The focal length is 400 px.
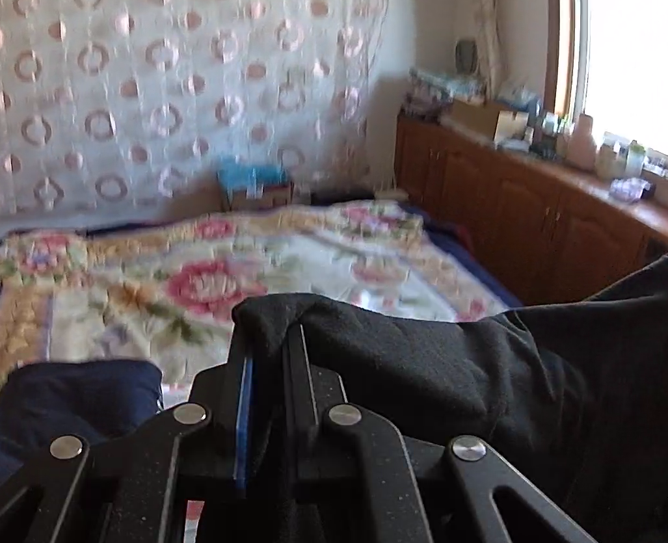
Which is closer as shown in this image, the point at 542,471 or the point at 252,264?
the point at 542,471

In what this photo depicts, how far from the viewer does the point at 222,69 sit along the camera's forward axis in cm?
159.1

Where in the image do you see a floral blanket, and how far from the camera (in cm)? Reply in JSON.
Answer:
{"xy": [246, 270], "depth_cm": 103.5}

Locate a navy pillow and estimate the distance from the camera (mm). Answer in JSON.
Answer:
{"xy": [51, 406], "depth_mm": 219}

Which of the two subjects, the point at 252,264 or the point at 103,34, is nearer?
the point at 252,264

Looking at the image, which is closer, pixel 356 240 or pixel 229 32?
pixel 356 240

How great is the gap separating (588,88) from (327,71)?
4.235ft

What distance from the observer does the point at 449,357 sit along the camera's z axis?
143mm

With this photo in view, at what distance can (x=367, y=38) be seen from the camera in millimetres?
1779

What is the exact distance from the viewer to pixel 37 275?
84.8cm

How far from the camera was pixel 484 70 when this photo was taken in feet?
5.960

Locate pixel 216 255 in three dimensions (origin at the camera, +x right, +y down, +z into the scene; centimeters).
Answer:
(-32.3, -4.1, 107.8)

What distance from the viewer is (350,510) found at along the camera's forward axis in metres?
0.063

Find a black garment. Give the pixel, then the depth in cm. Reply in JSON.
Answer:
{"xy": [537, 374], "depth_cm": 13.8}

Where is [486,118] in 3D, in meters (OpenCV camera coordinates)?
(0.685, -0.642, 1.577)

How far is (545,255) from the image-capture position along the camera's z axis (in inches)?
55.75

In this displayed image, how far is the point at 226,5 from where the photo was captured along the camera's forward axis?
1.443 meters

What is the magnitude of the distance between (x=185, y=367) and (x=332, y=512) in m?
0.717

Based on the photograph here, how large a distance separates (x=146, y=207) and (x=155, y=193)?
0.082m

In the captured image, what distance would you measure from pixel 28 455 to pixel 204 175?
1.764 meters
